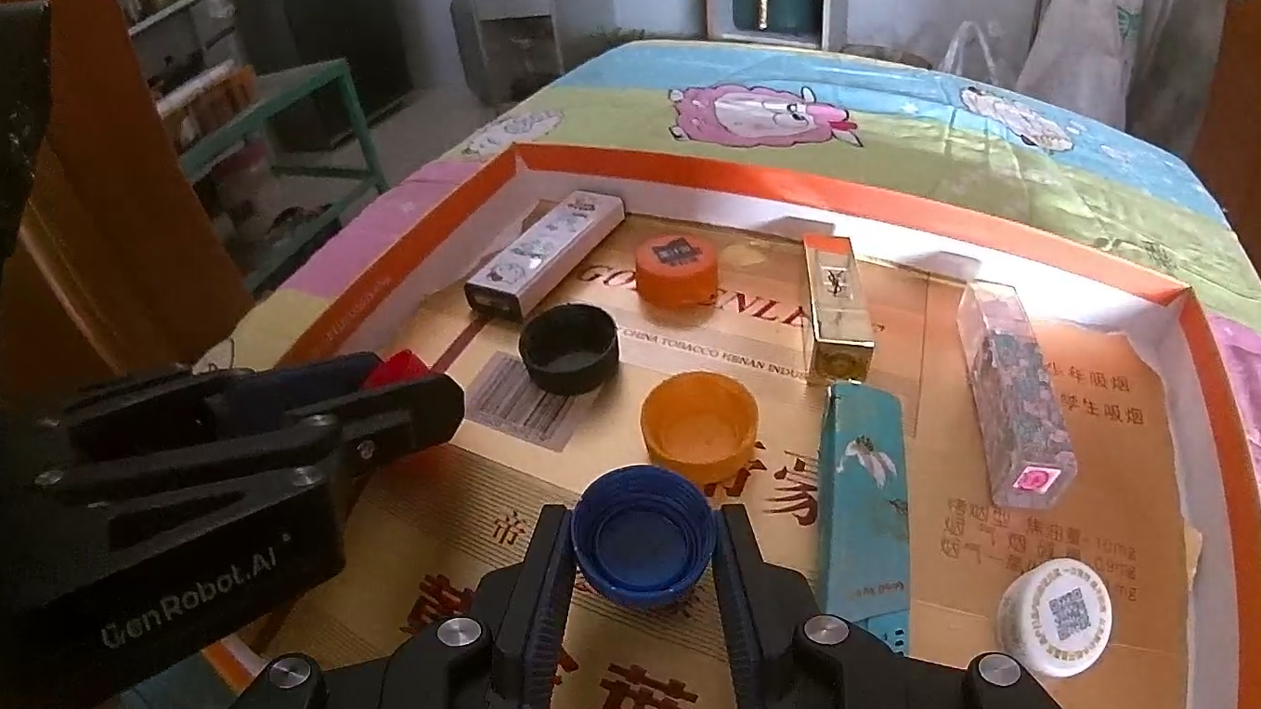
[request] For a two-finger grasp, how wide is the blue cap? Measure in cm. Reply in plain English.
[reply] The blue cap has a width of 2.9 cm.
